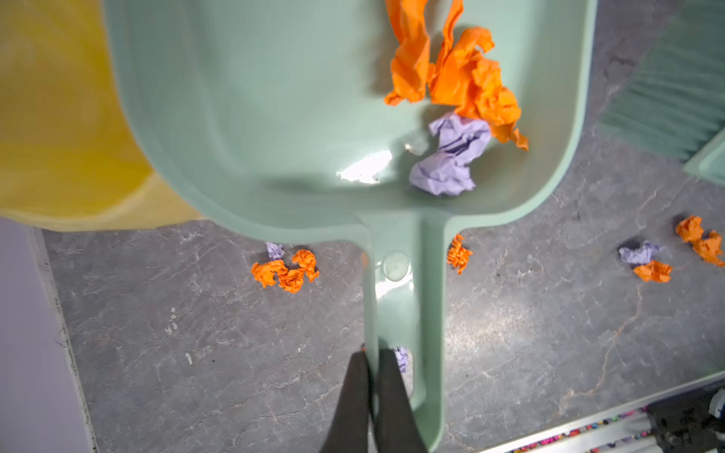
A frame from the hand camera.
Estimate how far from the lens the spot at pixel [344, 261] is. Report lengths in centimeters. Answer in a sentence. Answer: The range from the camera to the spot at pixel [344, 261] is 36.2 cm.
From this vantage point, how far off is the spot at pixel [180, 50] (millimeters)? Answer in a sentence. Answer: The range from the camera to the spot at pixel [180, 50] is 76 mm.
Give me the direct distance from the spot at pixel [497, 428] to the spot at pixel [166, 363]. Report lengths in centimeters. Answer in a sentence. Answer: As the crow flies, the spot at pixel [497, 428] to the spot at pixel [166, 363] is 47.7 cm.
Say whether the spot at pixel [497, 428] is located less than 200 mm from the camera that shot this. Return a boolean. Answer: False
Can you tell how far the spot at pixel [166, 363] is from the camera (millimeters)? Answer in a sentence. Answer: In camera coordinates, the spot at pixel [166, 363] has a depth of 369 mm.
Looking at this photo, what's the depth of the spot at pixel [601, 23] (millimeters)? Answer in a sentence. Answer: The spot at pixel [601, 23] appears at a camera distance of 358 mm.
